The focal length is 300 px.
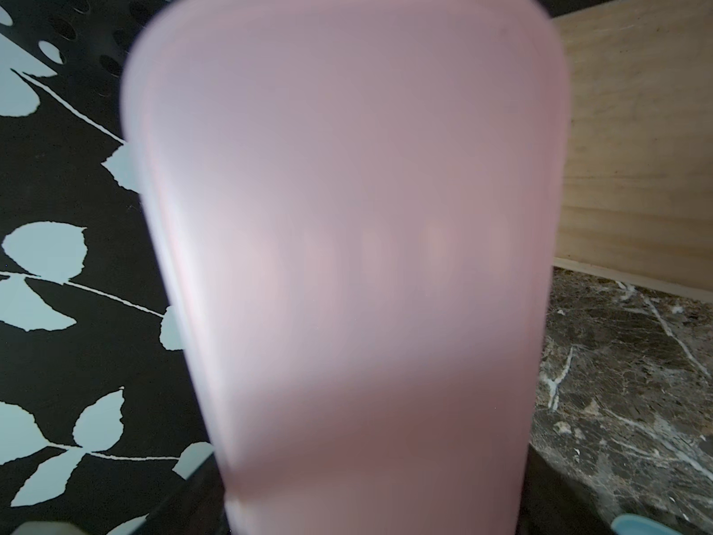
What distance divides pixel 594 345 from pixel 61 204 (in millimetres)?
690

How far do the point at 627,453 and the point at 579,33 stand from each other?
35.4 cm

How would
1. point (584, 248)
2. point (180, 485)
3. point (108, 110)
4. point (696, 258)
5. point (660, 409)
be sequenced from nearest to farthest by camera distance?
1. point (180, 485)
2. point (696, 258)
3. point (584, 248)
4. point (660, 409)
5. point (108, 110)

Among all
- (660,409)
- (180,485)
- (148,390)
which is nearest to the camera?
(180,485)

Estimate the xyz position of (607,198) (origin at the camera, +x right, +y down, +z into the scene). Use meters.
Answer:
(0.154, -0.039, 0.177)

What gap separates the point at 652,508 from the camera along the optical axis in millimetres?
252

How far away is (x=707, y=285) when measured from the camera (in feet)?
0.447

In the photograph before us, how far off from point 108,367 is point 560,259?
24.39 inches

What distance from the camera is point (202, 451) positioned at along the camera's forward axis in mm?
605

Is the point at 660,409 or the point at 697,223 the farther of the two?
the point at 660,409

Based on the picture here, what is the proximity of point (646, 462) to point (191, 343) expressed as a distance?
15.67 inches

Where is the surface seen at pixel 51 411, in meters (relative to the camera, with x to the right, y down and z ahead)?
(-0.440, 0.195, 0.452)

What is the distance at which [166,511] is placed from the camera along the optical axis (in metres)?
0.068

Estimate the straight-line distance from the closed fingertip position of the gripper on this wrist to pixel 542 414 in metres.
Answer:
0.330

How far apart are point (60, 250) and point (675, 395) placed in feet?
2.430

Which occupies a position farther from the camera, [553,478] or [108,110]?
[108,110]

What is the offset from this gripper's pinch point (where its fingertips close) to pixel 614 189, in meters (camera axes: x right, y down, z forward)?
(0.153, -0.097, 0.082)

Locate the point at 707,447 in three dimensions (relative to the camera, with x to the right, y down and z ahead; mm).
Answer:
(310, 148, 244)

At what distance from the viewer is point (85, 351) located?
18.34 inches

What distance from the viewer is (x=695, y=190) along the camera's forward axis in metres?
0.151

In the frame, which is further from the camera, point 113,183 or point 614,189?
point 113,183

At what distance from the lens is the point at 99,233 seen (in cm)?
45.4

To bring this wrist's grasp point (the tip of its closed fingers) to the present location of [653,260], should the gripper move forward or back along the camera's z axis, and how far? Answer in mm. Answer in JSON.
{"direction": "forward", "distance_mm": 59}

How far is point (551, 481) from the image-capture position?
0.074 metres

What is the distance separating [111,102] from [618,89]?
0.581 meters

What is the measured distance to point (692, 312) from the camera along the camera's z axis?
0.922ft

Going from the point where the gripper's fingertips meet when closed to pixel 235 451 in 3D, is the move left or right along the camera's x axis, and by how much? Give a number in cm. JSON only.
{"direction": "left", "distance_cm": 3.7}
